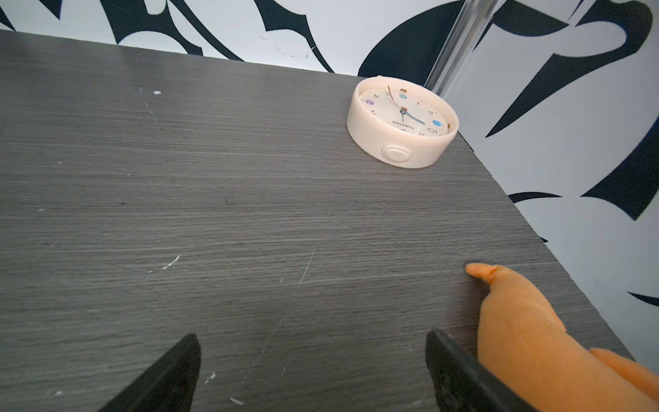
If the orange toy should be pushed toward the round cream clock, do the fingers go on its right or left side in the camera image? -> right
Is it false that the round cream clock is closer to the camera than the orange toy? -> yes
From the point of view of a person staring straight into this camera, is the orange toy toward their left or right? -> left
Should the photographer's focus distance for the orange toy be set nearer or farther compared with that for the round cream clock? -> nearer
If each object's y is its pixel distance from the top edge of the image, which is farther from zero, the orange toy or the round cream clock? -> the orange toy
